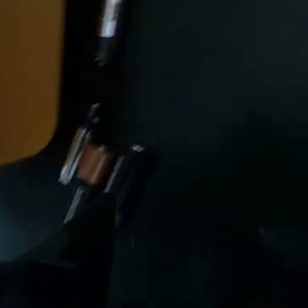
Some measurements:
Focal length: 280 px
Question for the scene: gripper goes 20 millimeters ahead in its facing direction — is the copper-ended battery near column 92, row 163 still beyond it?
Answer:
yes
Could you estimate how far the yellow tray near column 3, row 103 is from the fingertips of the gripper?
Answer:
~0.071 meters
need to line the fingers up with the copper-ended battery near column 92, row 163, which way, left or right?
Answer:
left
